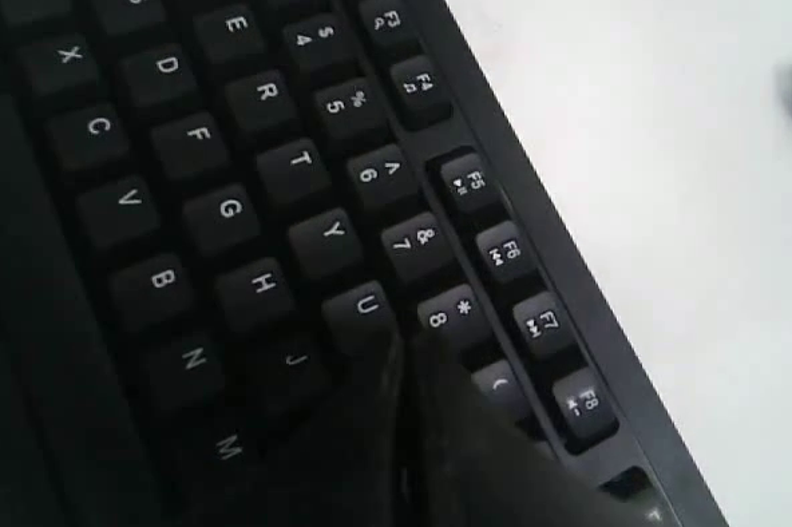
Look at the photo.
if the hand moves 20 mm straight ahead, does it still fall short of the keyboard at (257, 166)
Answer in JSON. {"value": true}
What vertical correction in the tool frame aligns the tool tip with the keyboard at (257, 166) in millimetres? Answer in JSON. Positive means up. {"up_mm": 35}
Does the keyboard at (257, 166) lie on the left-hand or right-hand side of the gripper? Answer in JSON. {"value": "left"}
